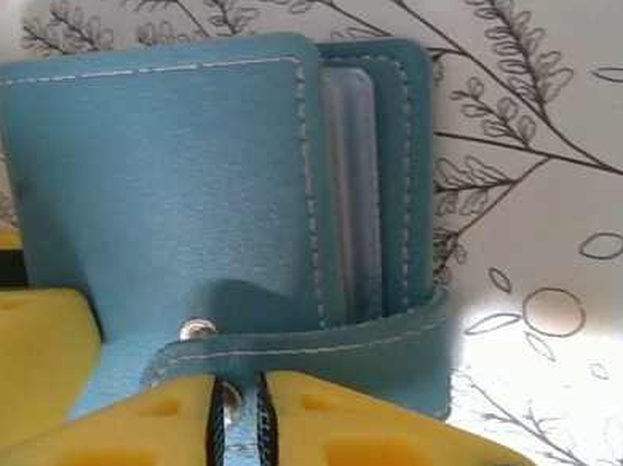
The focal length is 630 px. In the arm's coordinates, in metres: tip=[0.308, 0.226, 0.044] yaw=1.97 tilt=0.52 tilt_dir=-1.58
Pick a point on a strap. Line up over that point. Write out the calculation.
Strap: pixel (357, 340)
Going straight down, the gripper lands at: (258, 380)
Error right in the picture ≈ 0.013 m
Error up in the picture ≈ 0.006 m
Picture right, in the arm's axes = (cos(yaw), sin(yaw)) = (cos(1.97), sin(1.97)) = (-0.389, 0.921)
Picture up, in the arm's axes = (-sin(yaw), cos(yaw)) = (-0.921, -0.389)
Move = error right × picture right + error up × picture up = 0.013 × (-0.389, 0.921) + 0.006 × (-0.921, -0.389) = (-0.011, 0.010) m
New position = tip + move = (0.308, 0.226) + (-0.011, 0.010) = (0.297, 0.236) m
Length of the move = √((-0.011)² + 0.010²) = 0.015 m
Lined up to begin with (within 0.02 m)? 0.015 < 0.02, so yes
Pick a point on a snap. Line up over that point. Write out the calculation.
Snap: pixel (190, 331)
Going straight down, the gripper lands at: (258, 380)
Error right in the picture ≈ -0.017 m
Error up in the picture ≈ 0.002 m
Picture right, in the arm's axes = (cos(yaw), sin(yaw)) = (cos(1.97), sin(1.97)) = (-0.389, 0.921)
Picture up, in the arm's axes = (-sin(yaw), cos(yaw)) = (-0.921, -0.389)
Move = error right × picture right + error up × picture up = -0.017 × (-0.389, 0.921) + 0.002 × (-0.921, -0.389) = (0.005, -0.016) m
New position = tip + move = (0.308, 0.226) + (0.005, -0.016) = (0.313, 0.210) m
Length of the move = √(0.005² + (-0.016)²) = 0.017 m
Lined up to begin with (within 0.02 m)? 0.017 < 0.02, so yes
